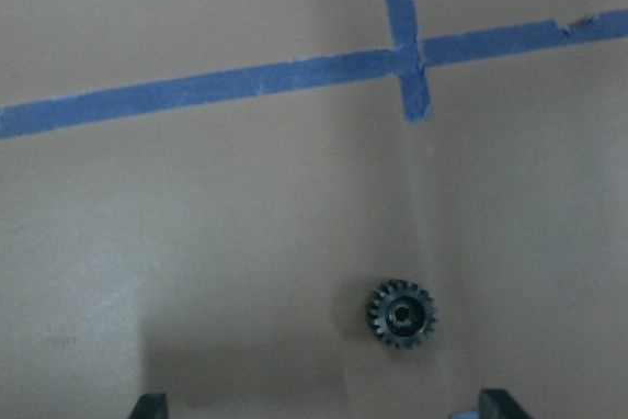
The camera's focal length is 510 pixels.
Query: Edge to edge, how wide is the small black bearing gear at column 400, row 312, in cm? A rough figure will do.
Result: About 2 centimetres.
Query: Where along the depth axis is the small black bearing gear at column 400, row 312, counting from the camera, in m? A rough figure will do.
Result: About 0.17 metres.
